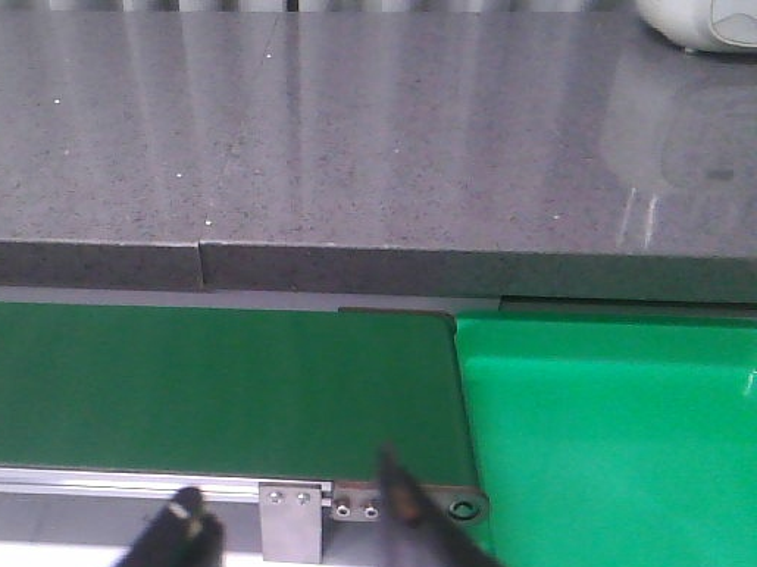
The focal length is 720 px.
In this image, is the green tray at <615, 426> less than 70 cm from the tips of the fingers?
Yes.
